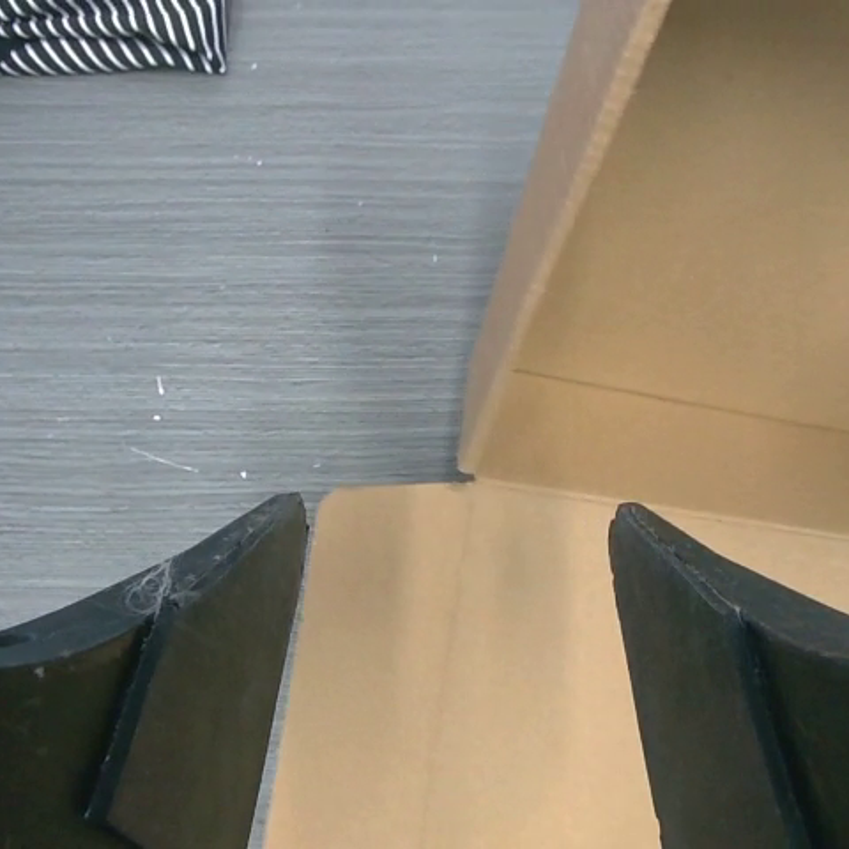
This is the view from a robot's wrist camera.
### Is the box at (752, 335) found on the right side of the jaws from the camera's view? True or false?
true

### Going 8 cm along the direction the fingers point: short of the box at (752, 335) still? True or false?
true

